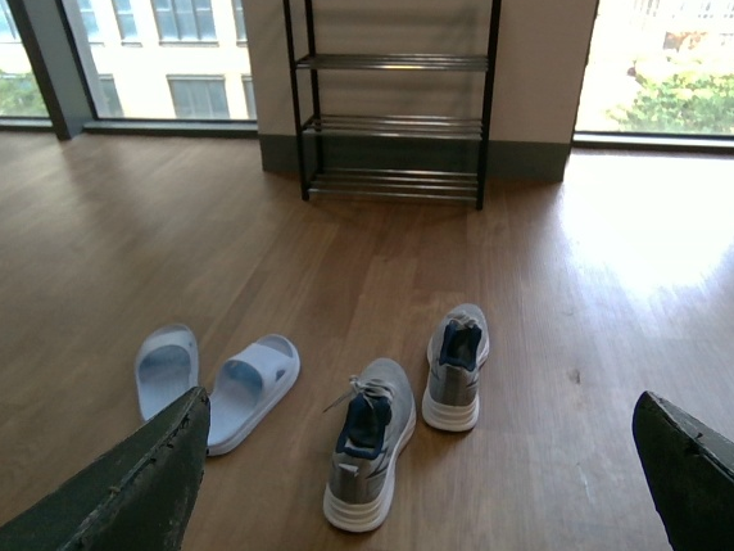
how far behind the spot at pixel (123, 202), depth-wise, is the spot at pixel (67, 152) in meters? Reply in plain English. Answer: by 0.42 m
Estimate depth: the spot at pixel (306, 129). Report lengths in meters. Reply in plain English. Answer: It's 1.59 m away.
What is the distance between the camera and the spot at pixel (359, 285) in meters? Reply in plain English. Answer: I'd say 1.09 m.
